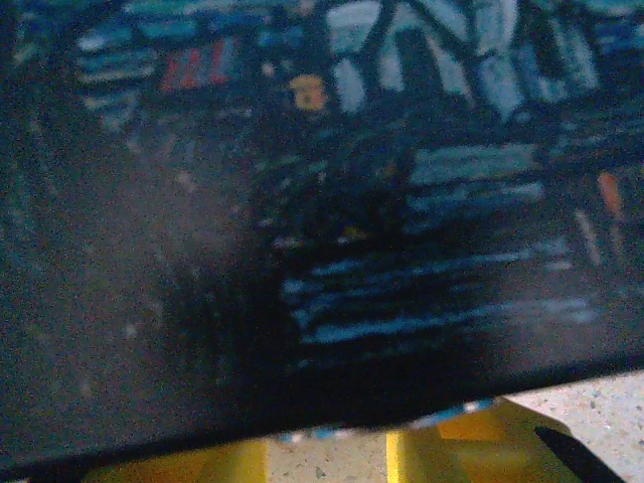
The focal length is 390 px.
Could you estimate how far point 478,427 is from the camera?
65 mm

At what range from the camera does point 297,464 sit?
107 millimetres

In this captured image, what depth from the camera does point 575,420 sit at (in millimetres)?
110

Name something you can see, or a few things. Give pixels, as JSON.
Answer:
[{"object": "box", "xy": [352, 201]}]

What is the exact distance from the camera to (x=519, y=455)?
56 millimetres

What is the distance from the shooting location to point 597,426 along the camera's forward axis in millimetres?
110

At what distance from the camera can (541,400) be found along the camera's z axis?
111 millimetres
